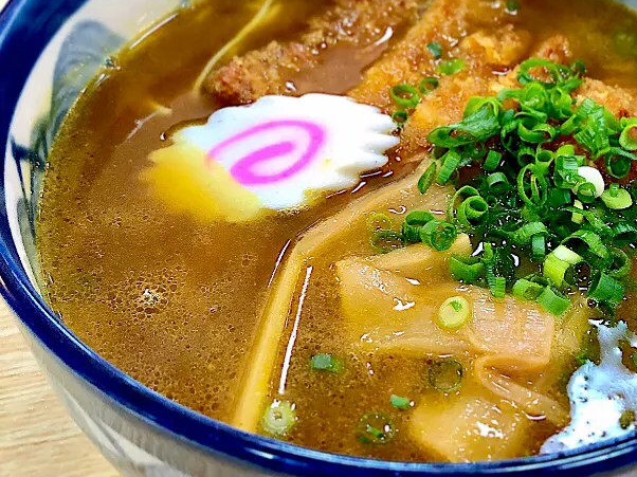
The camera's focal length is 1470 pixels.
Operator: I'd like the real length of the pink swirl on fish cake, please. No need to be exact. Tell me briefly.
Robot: Approximately 1 inch.
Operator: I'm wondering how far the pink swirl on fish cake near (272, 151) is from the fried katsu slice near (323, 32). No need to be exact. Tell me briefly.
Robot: Looks like 2 inches.
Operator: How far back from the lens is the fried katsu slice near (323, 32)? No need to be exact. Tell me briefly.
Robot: 15 inches or so.
